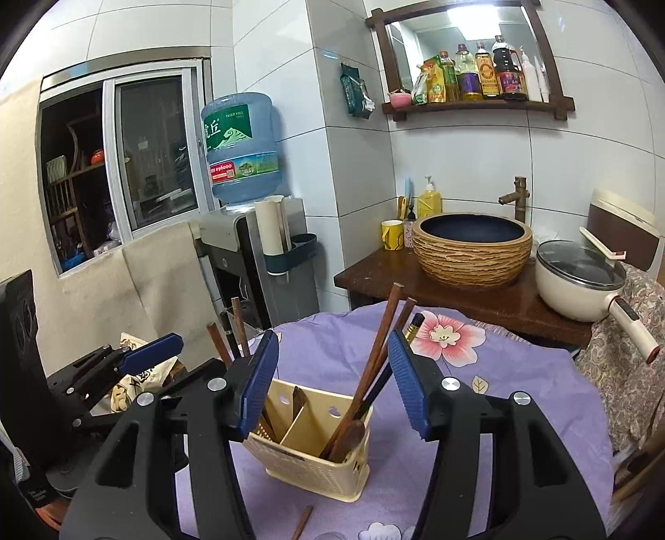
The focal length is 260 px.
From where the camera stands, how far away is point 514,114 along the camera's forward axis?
608 millimetres

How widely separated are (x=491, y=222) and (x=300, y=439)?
86.4cm

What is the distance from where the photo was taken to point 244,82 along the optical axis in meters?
0.86

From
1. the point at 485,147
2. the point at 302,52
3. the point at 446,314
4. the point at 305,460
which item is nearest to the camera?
the point at 305,460

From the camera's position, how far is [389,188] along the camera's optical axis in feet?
3.34

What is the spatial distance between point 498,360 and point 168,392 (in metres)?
0.47

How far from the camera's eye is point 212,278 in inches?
39.93

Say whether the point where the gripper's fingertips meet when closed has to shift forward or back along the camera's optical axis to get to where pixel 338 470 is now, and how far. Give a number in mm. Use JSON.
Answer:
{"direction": "forward", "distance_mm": 23}

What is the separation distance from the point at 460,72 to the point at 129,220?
1.31 m

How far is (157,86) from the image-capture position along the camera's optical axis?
676mm

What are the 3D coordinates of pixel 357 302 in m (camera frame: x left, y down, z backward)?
(-0.092, 0.128, -0.938)

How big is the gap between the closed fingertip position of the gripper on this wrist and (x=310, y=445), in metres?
0.19

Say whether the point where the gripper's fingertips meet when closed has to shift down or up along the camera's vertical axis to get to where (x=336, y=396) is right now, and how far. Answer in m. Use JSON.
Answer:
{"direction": "down", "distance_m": 0.083}

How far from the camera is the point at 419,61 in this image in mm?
743

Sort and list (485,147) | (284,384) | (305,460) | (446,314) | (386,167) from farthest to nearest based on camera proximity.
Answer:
(386,167) > (485,147) > (446,314) > (284,384) > (305,460)

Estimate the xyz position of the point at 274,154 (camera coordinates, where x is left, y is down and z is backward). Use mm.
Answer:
(200, -395, -817)

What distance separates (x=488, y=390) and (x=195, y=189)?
1.14 m

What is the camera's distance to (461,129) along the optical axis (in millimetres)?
774

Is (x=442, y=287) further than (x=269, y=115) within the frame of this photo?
No

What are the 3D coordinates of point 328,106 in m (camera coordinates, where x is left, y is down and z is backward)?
(0.013, -0.511, -0.696)

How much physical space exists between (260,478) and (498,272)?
2.124 ft

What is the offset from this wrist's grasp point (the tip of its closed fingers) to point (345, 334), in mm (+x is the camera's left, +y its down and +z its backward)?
(-26, 99, -382)

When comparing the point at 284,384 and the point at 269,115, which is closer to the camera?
the point at 284,384

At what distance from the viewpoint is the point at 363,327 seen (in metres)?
0.52

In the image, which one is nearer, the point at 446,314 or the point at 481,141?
the point at 446,314

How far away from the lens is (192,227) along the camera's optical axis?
3.016ft

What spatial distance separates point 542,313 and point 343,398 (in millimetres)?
547
